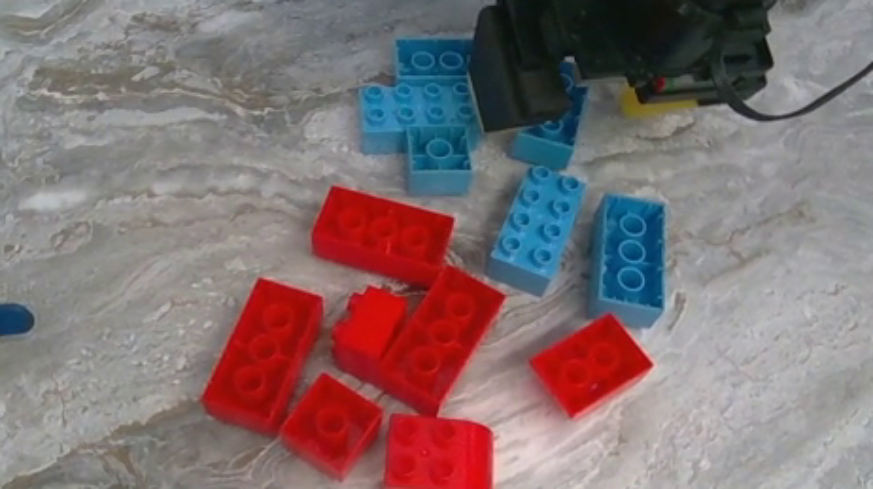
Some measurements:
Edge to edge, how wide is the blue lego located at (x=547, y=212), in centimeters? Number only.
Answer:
3.3
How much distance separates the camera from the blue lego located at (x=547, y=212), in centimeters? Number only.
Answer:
37.3
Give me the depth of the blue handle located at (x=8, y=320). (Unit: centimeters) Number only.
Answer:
33.0
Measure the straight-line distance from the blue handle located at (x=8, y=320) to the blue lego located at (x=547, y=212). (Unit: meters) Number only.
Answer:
0.258
